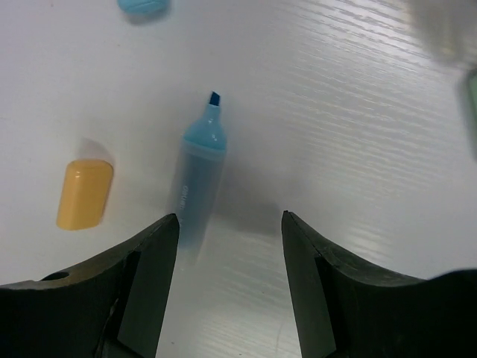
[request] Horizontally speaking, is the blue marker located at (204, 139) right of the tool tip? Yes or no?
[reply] No.
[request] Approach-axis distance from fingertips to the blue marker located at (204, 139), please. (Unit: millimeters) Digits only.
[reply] 27
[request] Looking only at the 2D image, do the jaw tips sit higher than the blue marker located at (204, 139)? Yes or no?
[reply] No.
